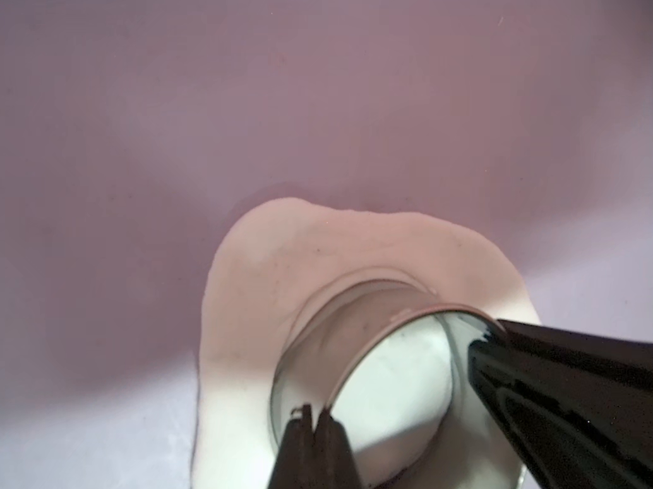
Prompt: Suppose the white disc at 396,404 is moved to where the dough at 267,266 now sits. Which way does it go in the image, left or right?
Response: left

Prompt: Tapping the white disc at 396,404 on its right side as the camera sees it: will that move the white disc at 396,404 away from the dough at 267,266?
Response: no

